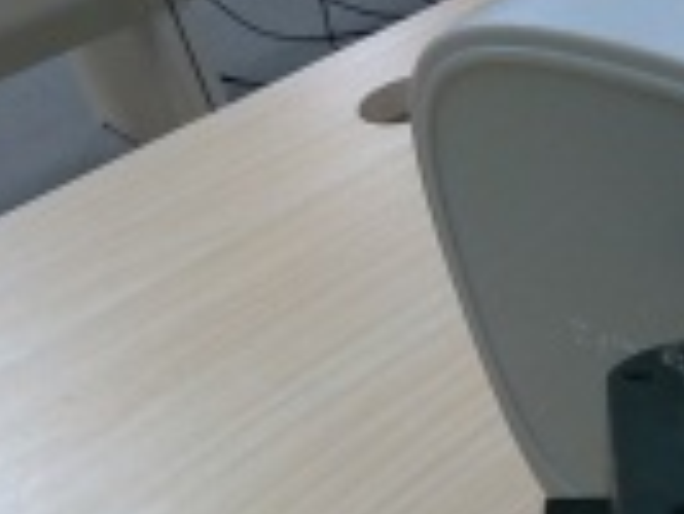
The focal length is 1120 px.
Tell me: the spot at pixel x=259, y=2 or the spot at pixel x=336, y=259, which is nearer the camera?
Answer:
the spot at pixel x=336, y=259
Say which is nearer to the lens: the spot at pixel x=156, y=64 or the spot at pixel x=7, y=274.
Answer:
the spot at pixel x=7, y=274
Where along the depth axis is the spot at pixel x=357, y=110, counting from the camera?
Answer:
~539 millimeters
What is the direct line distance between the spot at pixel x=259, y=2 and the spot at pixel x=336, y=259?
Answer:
~1509 millimeters
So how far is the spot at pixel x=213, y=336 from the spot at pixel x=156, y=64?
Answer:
~1548 millimeters
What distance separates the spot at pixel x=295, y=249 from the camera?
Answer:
~447 millimeters
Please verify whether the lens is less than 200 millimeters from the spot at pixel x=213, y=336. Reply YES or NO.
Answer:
NO
